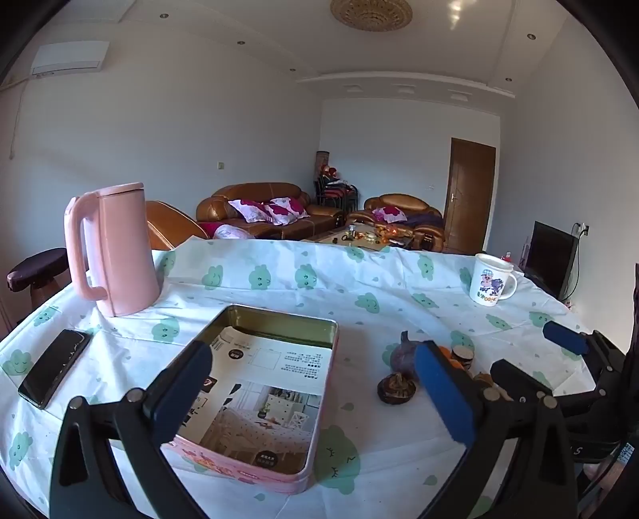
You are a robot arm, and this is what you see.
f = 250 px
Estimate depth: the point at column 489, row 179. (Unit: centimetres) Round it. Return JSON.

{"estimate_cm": 327}

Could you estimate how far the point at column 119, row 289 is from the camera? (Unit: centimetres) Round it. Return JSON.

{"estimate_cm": 31}

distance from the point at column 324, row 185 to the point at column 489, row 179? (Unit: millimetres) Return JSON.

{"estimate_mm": 3058}

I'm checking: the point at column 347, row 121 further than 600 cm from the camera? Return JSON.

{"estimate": false}

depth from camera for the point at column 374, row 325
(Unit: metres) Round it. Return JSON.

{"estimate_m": 0.37}

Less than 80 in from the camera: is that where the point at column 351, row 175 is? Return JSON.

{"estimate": false}

